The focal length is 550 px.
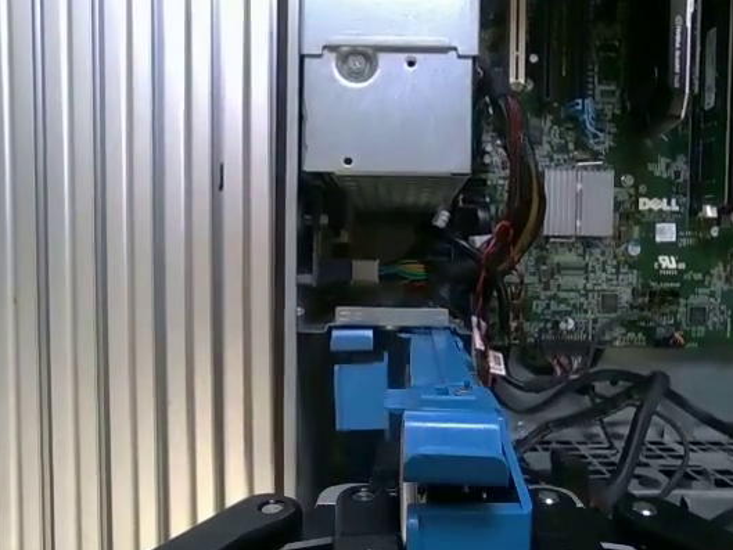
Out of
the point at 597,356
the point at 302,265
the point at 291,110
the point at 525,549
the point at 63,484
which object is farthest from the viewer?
the point at 63,484

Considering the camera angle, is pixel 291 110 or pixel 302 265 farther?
pixel 302 265

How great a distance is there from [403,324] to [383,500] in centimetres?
10.5

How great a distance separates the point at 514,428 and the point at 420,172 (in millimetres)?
212

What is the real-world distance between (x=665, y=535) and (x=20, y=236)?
40.4cm

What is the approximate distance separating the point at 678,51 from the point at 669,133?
0.078 m

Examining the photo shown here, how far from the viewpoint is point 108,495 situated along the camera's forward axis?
37.2 cm

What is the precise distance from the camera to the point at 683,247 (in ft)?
1.108

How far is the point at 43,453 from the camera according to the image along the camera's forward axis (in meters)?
0.372

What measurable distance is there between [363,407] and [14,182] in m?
0.304

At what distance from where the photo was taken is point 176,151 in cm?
37.2

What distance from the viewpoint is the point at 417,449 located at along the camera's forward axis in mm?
105

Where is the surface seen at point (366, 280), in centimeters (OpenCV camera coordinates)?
(0.0, 0.3, 26.5)

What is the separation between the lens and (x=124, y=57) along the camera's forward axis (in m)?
0.372

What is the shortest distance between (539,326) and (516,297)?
24 mm

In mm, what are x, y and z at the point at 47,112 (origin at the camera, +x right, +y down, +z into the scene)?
(-209, -106, 372)

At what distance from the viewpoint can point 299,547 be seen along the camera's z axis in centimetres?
10.2

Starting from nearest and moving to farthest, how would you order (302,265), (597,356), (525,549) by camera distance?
(525,549) → (302,265) → (597,356)

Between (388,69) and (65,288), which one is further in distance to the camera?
(65,288)

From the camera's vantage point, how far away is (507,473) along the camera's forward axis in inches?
4.09

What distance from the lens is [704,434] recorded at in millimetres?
339

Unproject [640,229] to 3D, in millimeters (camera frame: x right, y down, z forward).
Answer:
(174, -29, 339)

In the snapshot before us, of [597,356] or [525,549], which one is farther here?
[597,356]
